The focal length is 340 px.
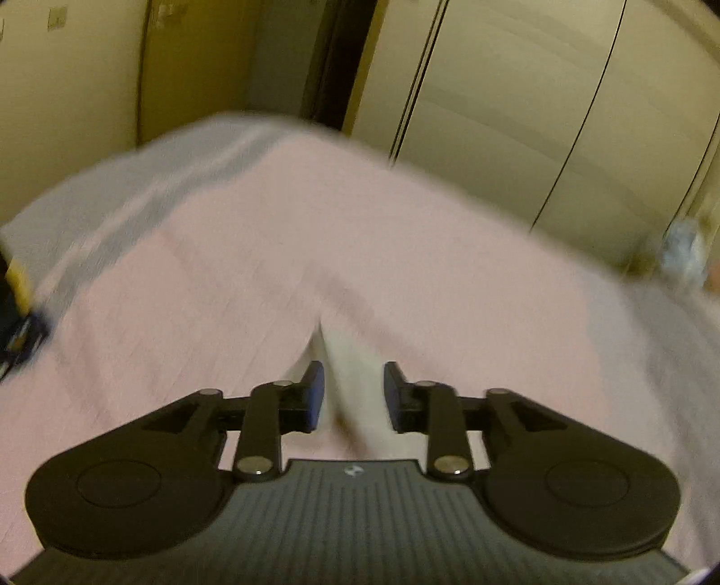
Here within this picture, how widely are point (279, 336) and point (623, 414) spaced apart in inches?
24.55

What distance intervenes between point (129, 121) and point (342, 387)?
1.715 metres

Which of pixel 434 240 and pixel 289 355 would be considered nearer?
pixel 289 355

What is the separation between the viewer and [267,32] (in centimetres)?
206.0

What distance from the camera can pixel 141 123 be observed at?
4.083ft

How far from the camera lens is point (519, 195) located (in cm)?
164.7

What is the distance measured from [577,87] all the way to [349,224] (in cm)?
148.1

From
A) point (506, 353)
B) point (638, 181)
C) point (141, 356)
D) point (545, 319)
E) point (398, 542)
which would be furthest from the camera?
point (638, 181)

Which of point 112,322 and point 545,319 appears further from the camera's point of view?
point 545,319

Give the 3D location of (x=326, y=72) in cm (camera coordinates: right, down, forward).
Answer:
(-28.9, -175.4, 228.7)

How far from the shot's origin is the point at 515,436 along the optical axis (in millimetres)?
67

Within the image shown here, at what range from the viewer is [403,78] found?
1541mm

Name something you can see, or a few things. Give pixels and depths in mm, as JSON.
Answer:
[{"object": "pink sheet", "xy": [270, 252], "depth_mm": 518}]

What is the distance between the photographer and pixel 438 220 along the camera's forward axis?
0.749 m

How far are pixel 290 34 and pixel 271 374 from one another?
9.035 feet

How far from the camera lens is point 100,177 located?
0.535m

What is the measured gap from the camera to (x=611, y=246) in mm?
1525

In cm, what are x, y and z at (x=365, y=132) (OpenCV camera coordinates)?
(2.0, -92.5, 182.0)
